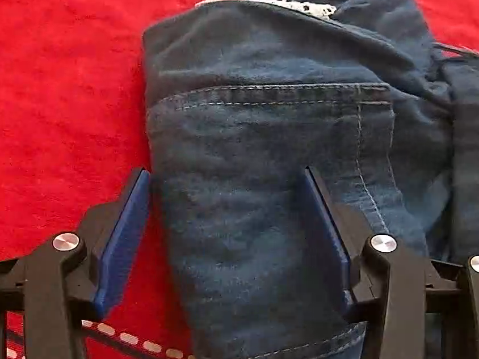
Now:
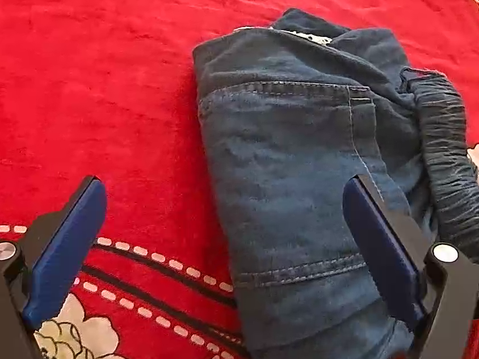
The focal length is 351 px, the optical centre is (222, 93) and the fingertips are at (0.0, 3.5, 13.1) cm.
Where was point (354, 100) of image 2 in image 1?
[366, 104]
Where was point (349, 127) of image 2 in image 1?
[355, 146]
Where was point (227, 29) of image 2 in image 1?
out of view
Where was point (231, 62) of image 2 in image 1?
[188, 54]
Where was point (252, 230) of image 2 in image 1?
[218, 306]
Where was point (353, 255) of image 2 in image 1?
[349, 329]
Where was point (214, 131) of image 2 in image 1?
[166, 161]
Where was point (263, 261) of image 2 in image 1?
[232, 345]
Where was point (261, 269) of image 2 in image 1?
[228, 355]
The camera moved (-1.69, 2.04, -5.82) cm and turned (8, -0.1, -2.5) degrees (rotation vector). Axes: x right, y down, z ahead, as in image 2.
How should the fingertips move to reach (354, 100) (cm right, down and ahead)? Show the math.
Same point in image 1: (366, 104)
Lens distortion: small
With the camera's turn undone = (366, 104) rotated by (-8, 0.1, 2.5) degrees = (367, 160)
Parallax in y = 160 - 100 = 60 px
Pixels from centre = 160 - 93 = 67 px
Depth = (focal length * move down - pixels from centre * move ahead) / parallax = (351 * 2.04 - 67 * (-5.82)) / 60 = (716.04 - (-389.94)) / 60 = 1105.98 / 60 = 18.4 cm
Right of the camera: about 7.3 cm
Down from the camera: about 0.4 cm
From the fingertips = (right, down, depth) - fingertips = (7.3, 0.4, 18.4) - (0.0, 3.5, 13.1) = (7.3, -3.1, 5.3) cm
Is that point where the fingertips would close? no
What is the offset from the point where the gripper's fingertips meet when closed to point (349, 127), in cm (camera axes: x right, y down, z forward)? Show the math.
Same point in image 1: (355, 146)
Lens distortion: small
With the camera's turn undone = (355, 146) rotated by (-8, 0.1, 2.5) degrees = (356, 204)
Parallax in y = 204 - 127 = 77 px
Pixels from centre = 204 - 93 = 111 px
Depth = (focal length * move down - pixels from centre * move ahead) / parallax = (351 * 2.04 - 111 * (-5.82)) / 77 = (716.04 - (-646.02)) / 77 = 1362.06 / 77 = 17.7 cm
Right of the camera: about 6.8 cm
Down from the camera: about 1.9 cm
From the fingertips = (right, down, depth) - fingertips = (6.8, 1.9, 17.7) - (0.0, 3.5, 13.1) = (6.8, -1.6, 4.6) cm
Is that point where the fingertips would close? no
